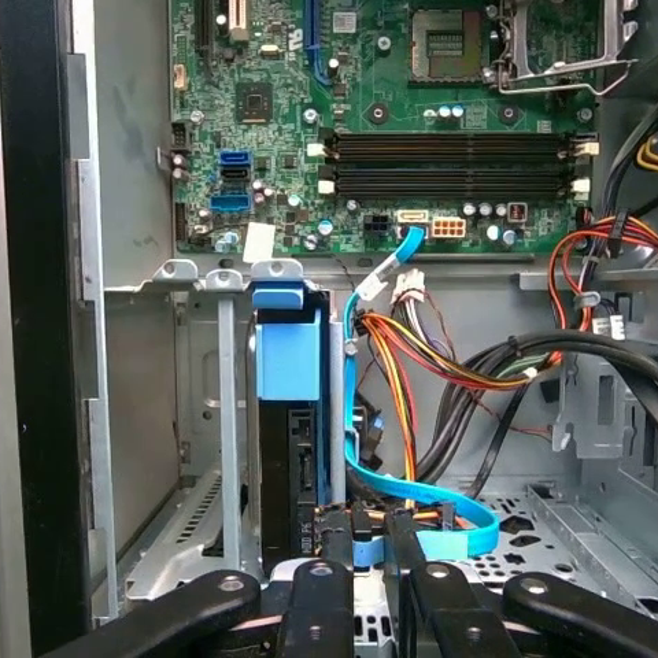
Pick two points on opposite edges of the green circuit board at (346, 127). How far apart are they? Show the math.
True size ≈ 24.3 cm
Endpoints: (173, 127), (591, 127)
Apparent size = 591 - 173 = 418 px
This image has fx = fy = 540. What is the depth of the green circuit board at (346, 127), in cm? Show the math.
Depth = focal length × true size / apparent size = 540 × 24.3 / 418 = 31.4 cm
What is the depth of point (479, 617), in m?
0.090
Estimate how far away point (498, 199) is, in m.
0.316
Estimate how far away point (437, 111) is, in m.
0.314
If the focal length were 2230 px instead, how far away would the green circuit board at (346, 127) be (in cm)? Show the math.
Depth = focal length × true size / apparent size = 2230 × 24.3 / 418 = 129.6 cm
